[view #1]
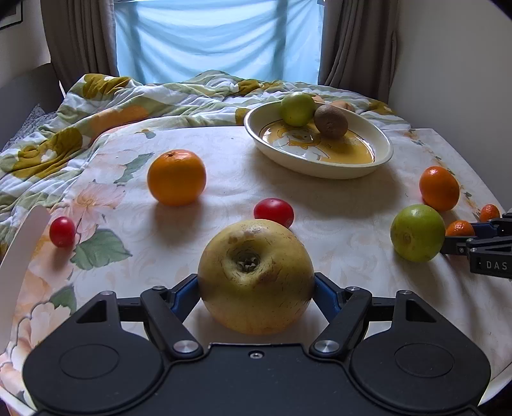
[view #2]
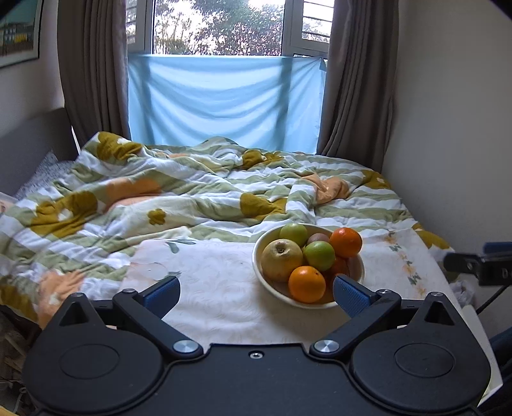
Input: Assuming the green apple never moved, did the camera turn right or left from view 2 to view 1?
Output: left
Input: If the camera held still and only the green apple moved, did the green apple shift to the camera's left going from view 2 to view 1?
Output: no
